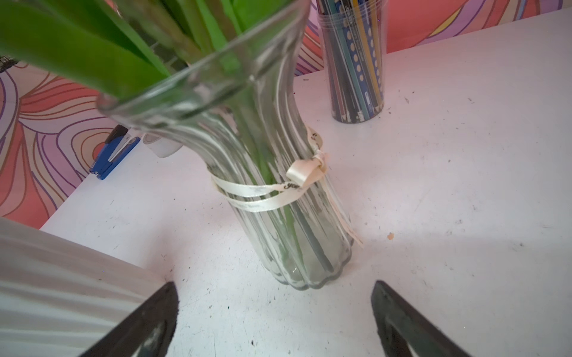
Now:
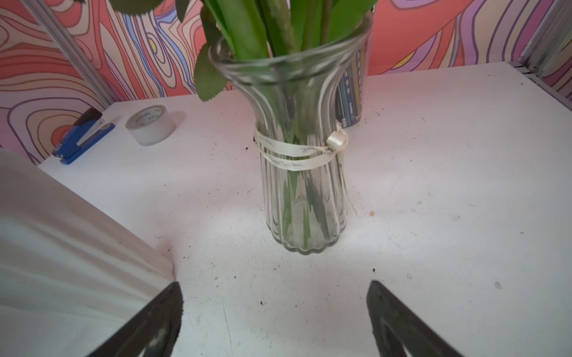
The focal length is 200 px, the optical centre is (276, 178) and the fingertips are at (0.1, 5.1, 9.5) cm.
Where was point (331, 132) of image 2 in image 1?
[295, 160]
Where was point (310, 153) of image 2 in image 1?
[265, 193]
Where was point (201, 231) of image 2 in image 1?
[201, 251]
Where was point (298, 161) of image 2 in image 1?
[253, 203]
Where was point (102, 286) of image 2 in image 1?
[84, 327]
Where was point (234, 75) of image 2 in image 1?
[136, 120]
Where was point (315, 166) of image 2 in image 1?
[281, 205]
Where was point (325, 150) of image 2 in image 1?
[284, 189]
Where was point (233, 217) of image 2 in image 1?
[232, 235]
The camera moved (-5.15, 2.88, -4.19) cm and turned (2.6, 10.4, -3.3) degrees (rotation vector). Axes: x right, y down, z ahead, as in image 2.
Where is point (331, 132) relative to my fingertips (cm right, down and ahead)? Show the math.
Match in image 1: (295, 160)
Lens distortion: small
Without the rotation = (295, 160) rotated by (-2.6, -10.4, 3.3) degrees = (259, 169)
Disparity in x = 259 - 331 = -72 px
Pixels from centre = 259 - 276 = -17 px
Depth = (focal length * move right - pixels from centre * move ahead) / disparity = (200 * (-5.15) - (-17) * (-4.19)) / (-72) = (-1030 - 71.23) / (-72) = -1101.23 / (-72) = 15.3 cm
Right of the camera: about 4.2 cm
Down from the camera: about -3.3 cm
From the fingertips = (right, down, depth) - fingertips = (4.2, -3.3, 15.3) - (0.1, 5.1, 9.5) = (4.1, -8.4, 5.8) cm
If I closed now, would that point be between the fingertips? no
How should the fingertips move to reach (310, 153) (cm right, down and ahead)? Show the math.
Match in image 1: (265, 193)
Lens distortion: small
Without the rotation = (265, 193) rotated by (-2.6, -10.4, 3.3) degrees = (227, 201)
Disparity in x = 227 - 310 = -83 px
Pixels from centre = 227 - 276 = -49 px
Depth = (focal length * move right - pixels from centre * move ahead) / disparity = (200 * (-5.15) - (-49) * (-4.19)) / (-83) = (-1030 - 205.31) / (-83) = -1235.31 / (-83) = 14.9 cm
Right of the camera: about 2.5 cm
Down from the camera: about -1.7 cm
From the fingertips = (right, down, depth) - fingertips = (2.5, -1.7, 14.9) - (0.1, 5.1, 9.5) = (2.4, -6.8, 5.4) cm
If I closed now, would that point be between the fingertips? no
